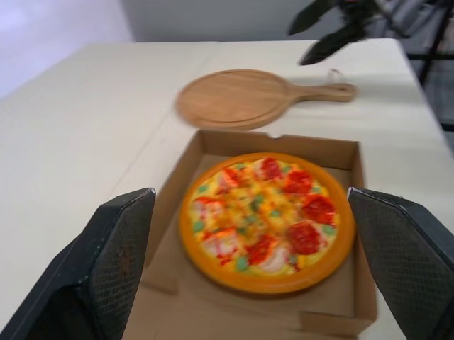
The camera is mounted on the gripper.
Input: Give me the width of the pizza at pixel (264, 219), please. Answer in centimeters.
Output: 14.0 centimeters.
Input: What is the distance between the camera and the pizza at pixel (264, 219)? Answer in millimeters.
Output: 271 millimeters.
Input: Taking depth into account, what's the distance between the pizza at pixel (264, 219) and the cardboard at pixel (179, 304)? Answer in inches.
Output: 4.2 inches.
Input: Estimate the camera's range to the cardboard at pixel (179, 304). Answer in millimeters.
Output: 234 millimeters.
